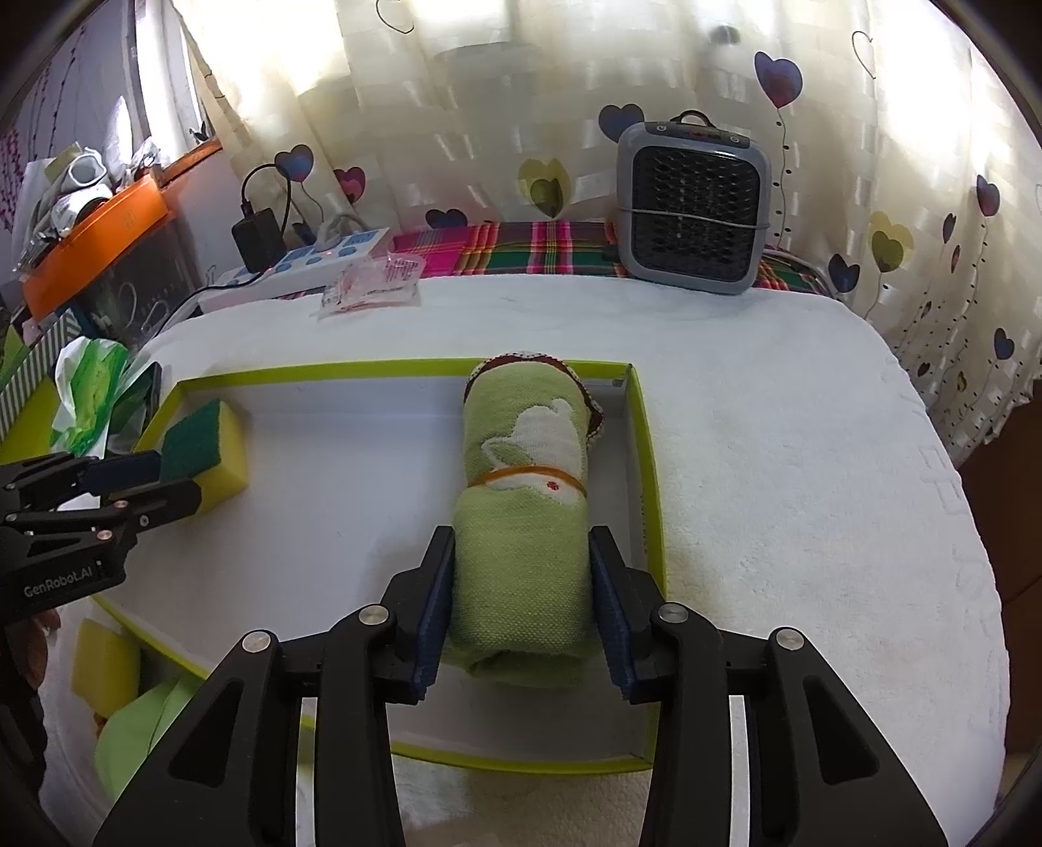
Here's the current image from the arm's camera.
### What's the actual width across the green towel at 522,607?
approximately 3.8 centimeters

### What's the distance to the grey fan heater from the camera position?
approximately 22.2 centimeters

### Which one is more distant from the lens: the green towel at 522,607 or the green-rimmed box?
the green-rimmed box

